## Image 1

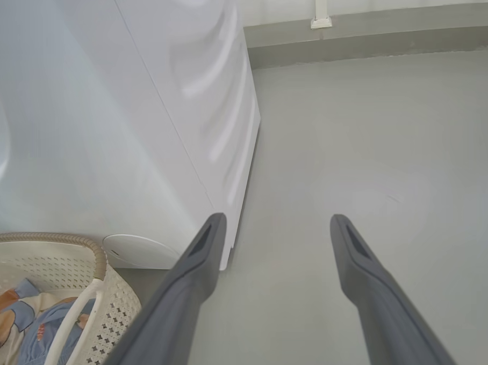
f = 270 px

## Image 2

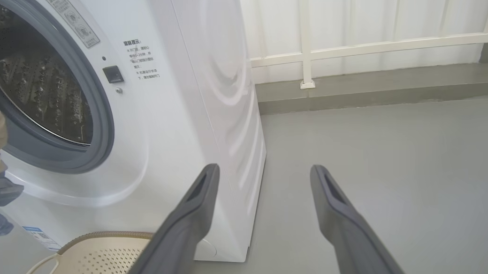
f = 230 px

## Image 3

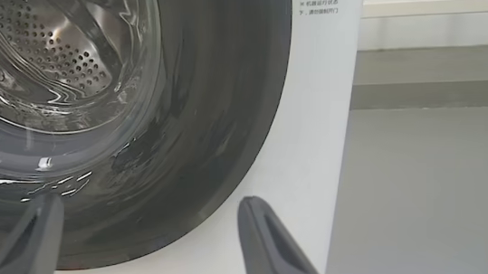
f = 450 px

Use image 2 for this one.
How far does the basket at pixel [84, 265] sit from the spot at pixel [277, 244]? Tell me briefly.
My estimate is 46.2cm.
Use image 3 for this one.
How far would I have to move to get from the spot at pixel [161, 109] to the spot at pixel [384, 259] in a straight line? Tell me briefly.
They're about 55.9cm apart.
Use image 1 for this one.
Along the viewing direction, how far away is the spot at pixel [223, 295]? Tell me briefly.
Looks like 41.3cm.
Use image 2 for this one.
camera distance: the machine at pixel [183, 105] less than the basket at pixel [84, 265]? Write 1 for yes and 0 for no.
1
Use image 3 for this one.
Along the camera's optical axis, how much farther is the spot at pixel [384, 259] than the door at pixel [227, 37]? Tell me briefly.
Something like 46.4cm.
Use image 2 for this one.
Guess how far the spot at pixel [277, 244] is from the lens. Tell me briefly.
The spot at pixel [277, 244] sits about 56.3cm away.
